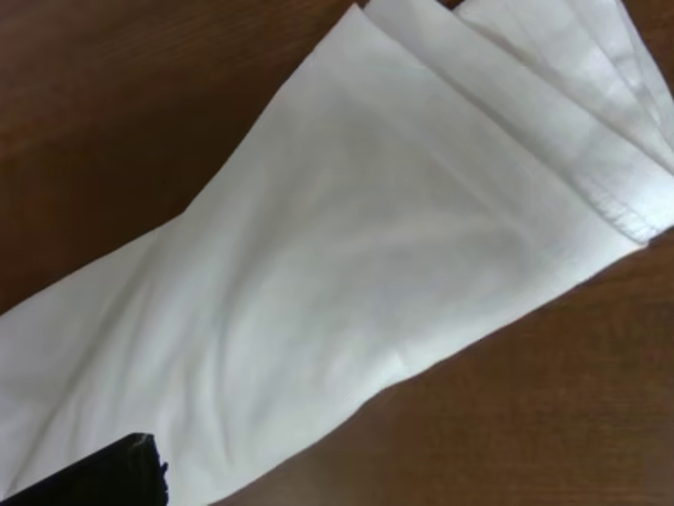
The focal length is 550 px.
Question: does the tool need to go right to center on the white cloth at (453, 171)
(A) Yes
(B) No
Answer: (A) Yes

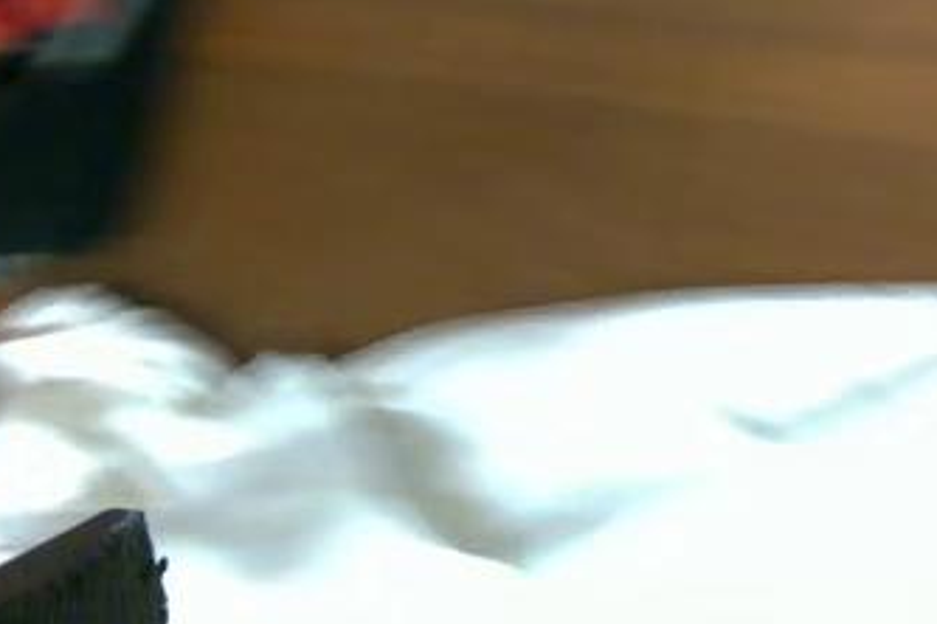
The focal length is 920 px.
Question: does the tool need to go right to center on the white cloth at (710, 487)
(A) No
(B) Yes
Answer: (B) Yes

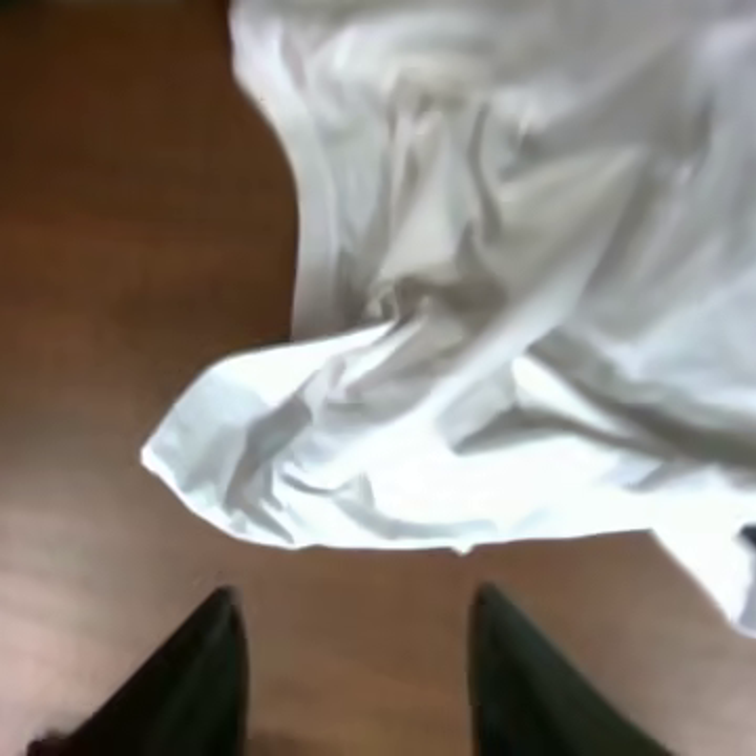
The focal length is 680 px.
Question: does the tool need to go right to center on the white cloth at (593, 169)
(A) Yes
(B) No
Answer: (A) Yes

